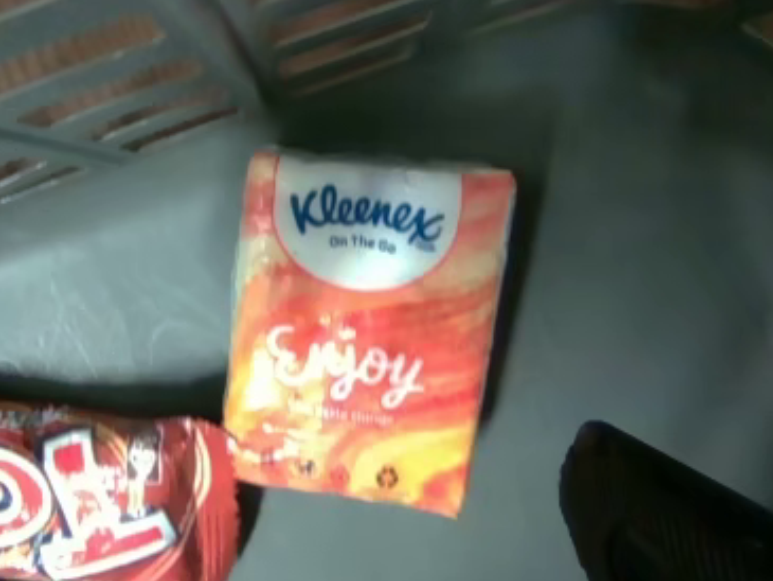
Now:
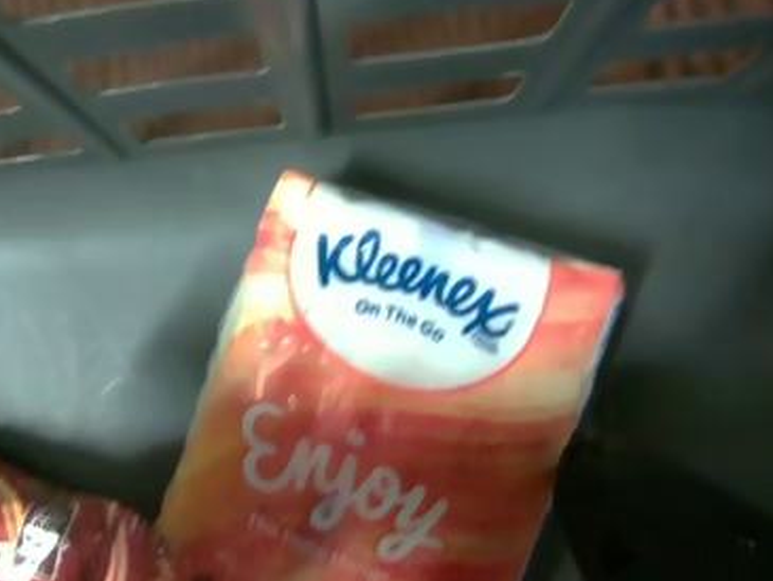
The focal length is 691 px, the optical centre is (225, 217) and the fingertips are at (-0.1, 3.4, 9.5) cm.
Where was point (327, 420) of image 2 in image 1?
[327, 326]
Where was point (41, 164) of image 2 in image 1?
[59, 186]
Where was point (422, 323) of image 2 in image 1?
[378, 243]
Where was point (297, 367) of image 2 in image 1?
[296, 295]
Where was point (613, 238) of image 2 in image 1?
[517, 139]
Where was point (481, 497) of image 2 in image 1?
[444, 350]
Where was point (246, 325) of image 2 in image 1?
[253, 274]
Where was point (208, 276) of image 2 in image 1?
[211, 235]
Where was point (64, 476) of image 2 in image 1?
[146, 408]
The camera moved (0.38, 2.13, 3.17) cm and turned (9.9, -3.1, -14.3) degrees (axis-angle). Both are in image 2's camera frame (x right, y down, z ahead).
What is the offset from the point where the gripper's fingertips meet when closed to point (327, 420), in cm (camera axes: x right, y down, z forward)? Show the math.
In image 1: (327, 326)
Lens distortion: small
Without the rotation = (327, 326) rotated by (-9.9, 3.1, 14.3) degrees = (324, 482)
Shift in y = 482 - 420 = 62 px
Pixels from centre = 482 - 217 = 265 px
Depth = (focal length × move down - pixels from centre × move ahead) / shift = (691 × 2.13 - 265 × 3.17) / 62 = (1471.83 - 840.05) / 62 = 631.78 / 62 = 10.2 cm
Right of the camera = (x - centre x) × depth / focal length = (327 - 225) × 10.2 / 691 = 1.5 cm
Down from the camera = (y - centre y) × depth / focal length = (420 - 217) × 10.2 / 691 = 3.0 cm
From the fingertips = (right, down, depth) - fingertips = (1.5, 3.0, 10.2) - (-0.1, 3.4, 9.5) = (1.6, -0.4, 0.7) cm
Between the fingers? maybe
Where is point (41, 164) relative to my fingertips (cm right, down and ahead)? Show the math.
In image 1: (59, 186)
Lens distortion: small
Without the rotation = (59, 186) rotated by (-9.9, 3.1, 14.3) degrees = (95, 269)
Shift in y = 269 - 164 = 105 px
Pixels from centre = 269 - 217 = 52 px
Depth = (focal length × move down - pixels from centre × move ahead) / shift = (691 × 2.13 - 52 × 3.17) / 105 = (1471.83 - 164.84) / 105 = 1306.99 / 105 = 12.4 cm
Right of the camera = (x - centre x) × depth / focal length = (41 - 225) × 12.4 / 691 = -3.3 cm
Down from the camera = (y - centre y) × depth / focal length = (164 - 217) × 12.4 / 691 = -1.0 cm
From the fingertips = (right, down, depth) - fingertips = (-3.3, -1.0, 12.4) - (-0.1, 3.4, 9.5) = (-3.2, -4.4, 2.9) cm
Between the fingers? no
